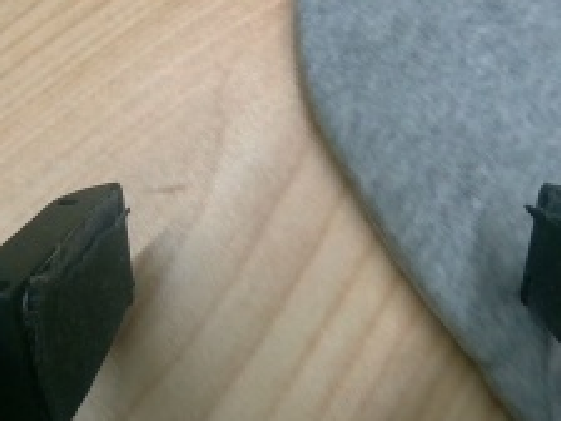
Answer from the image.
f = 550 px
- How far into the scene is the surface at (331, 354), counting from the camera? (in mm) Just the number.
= 98
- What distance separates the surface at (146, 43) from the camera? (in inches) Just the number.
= 4.9
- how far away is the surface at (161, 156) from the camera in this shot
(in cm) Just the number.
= 11.4
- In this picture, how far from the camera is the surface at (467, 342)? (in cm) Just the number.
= 9.9
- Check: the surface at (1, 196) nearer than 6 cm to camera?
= No.
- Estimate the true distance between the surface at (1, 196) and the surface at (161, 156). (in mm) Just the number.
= 32
